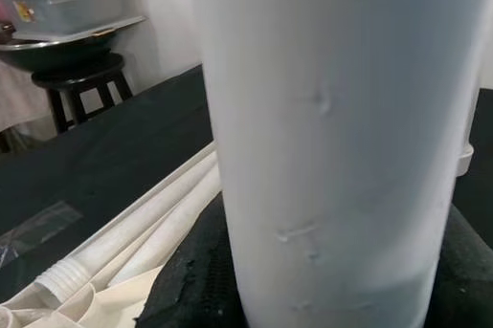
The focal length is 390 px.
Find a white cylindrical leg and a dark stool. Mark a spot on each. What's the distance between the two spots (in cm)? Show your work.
White cylindrical leg: pixel (341, 28), depth ~ 4.8 cm
Dark stool: pixel (92, 76), depth ~ 91.6 cm
Offset in the image plane ~ 50.7 cm
Depth offset = 91.6 - 4.8 = 86.8 cm
Straight-line distance = sqrt(offset in the image plane**2 + depth offset**2) = sqrt(50.7**2 + 86.8**2) = 100.5 cm
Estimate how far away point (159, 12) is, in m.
0.937
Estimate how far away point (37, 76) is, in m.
0.877
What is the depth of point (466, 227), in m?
0.070
